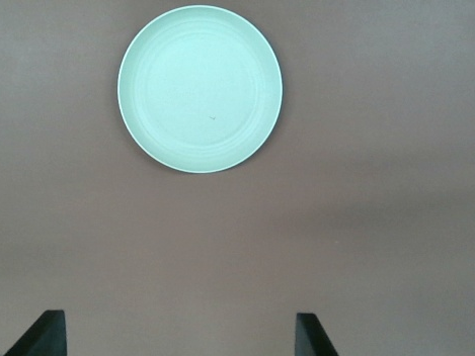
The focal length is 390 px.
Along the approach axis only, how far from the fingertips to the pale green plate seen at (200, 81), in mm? 409 mm.
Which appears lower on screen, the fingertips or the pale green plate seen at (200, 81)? The fingertips.
